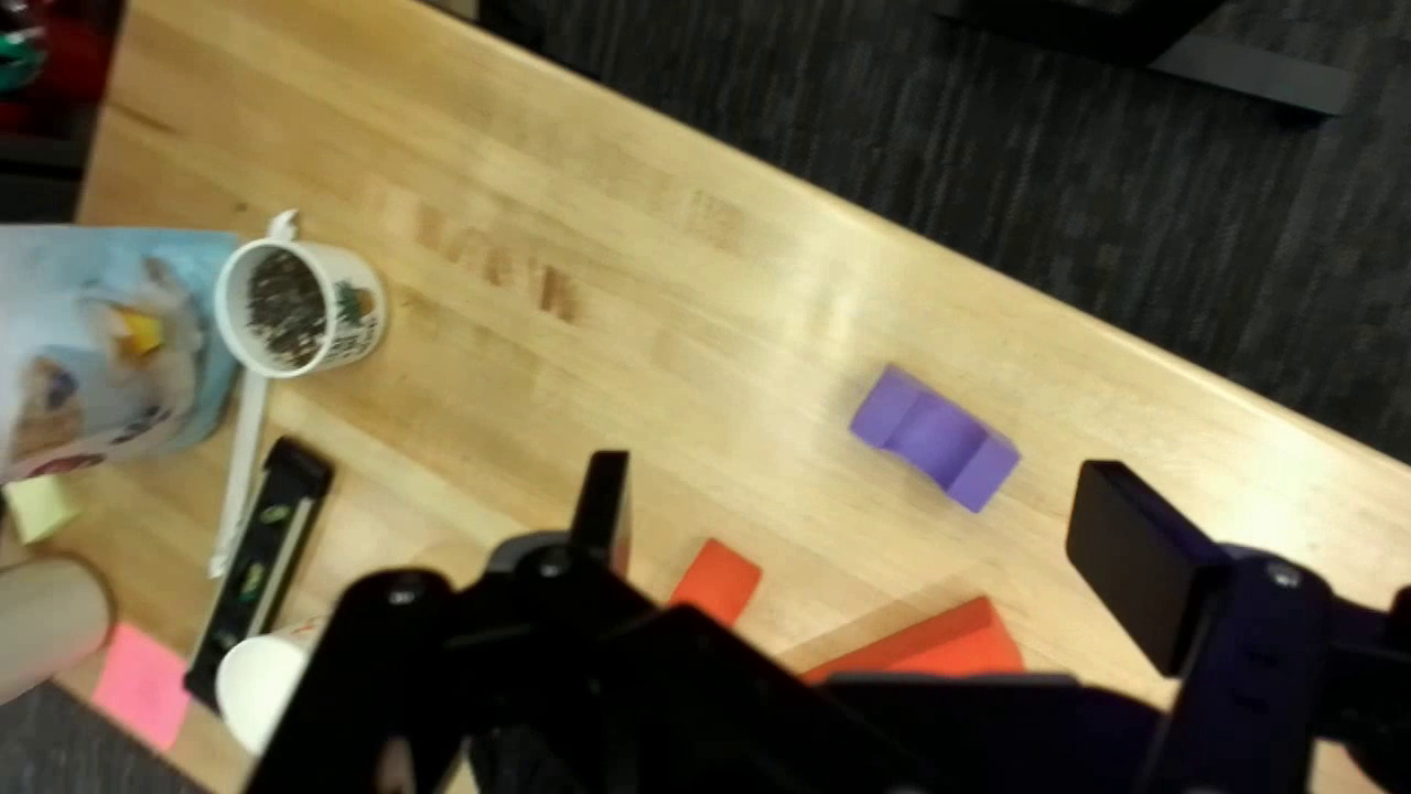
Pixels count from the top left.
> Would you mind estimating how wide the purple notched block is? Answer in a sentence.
The purple notched block measures 3.9 centimeters across.
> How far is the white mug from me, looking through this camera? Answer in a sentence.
From where the picture was taken, the white mug is about 47.2 centimeters away.
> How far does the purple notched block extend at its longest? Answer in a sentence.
The estimated length of the purple notched block is 7.7 centimeters.
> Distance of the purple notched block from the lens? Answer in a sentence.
The distance between the lens and the purple notched block is 41.7 centimeters.
